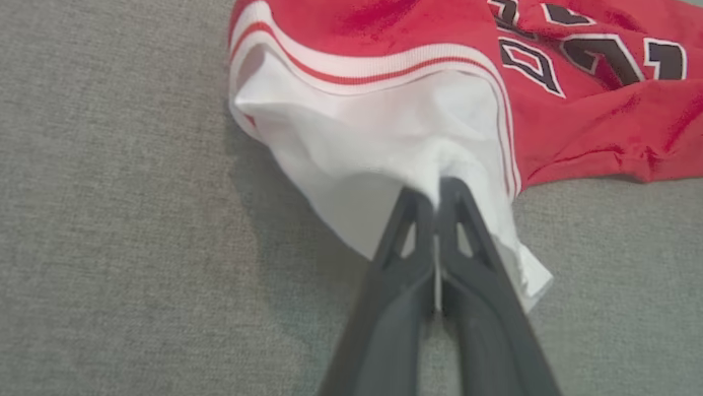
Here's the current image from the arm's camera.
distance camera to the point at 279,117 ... 155 millimeters
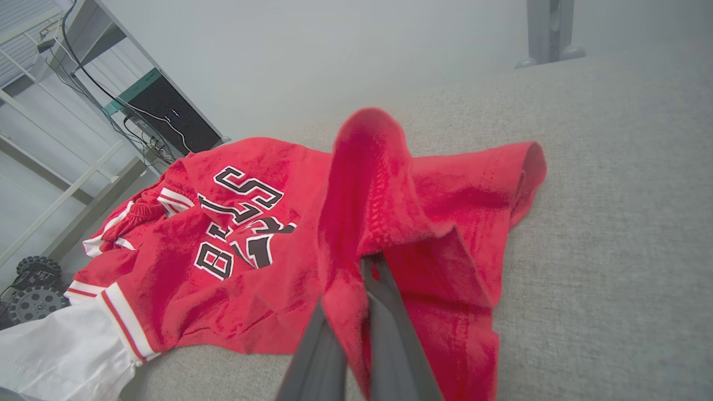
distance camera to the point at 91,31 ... 813 millimeters
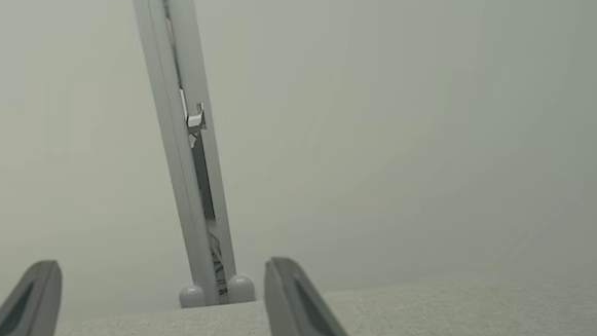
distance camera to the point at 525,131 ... 727 millimeters
